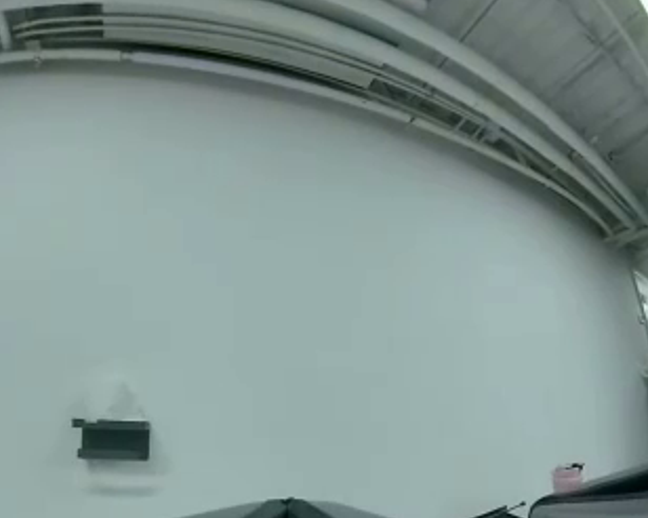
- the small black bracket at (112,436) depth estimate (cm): 57.4
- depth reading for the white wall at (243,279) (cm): 94.7
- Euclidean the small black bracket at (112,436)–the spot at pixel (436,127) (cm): 199.6
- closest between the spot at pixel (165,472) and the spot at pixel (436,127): spot at pixel (165,472)
